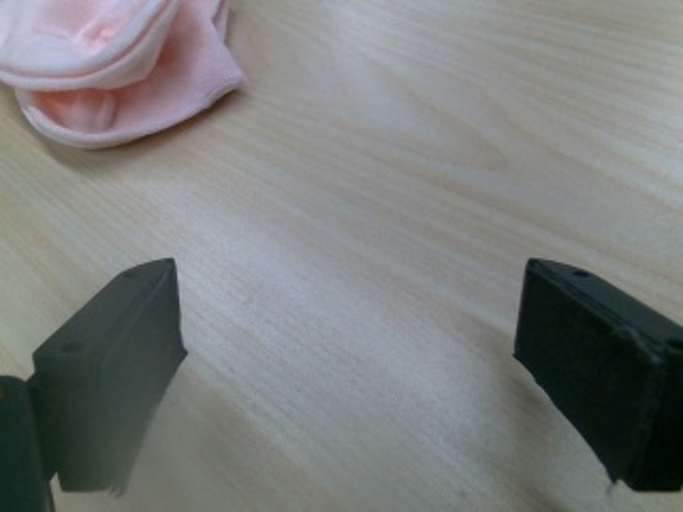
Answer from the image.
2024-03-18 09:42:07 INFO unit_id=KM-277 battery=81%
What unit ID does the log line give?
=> KM-277
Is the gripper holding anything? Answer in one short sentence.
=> No, the gripper is open with nothing between its jaws.
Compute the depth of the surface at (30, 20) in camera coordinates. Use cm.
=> ~15.9 cm
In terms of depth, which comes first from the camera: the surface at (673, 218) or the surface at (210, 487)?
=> The surface at (210, 487)
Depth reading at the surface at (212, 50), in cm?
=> ~16.4 cm
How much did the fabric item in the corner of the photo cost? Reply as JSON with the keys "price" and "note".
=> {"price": null, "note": "The price can't be told from the photo."}
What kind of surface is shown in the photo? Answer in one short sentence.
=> It is a light surface with a wood-grain pattern.
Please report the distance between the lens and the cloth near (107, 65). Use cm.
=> ~13.6 cm
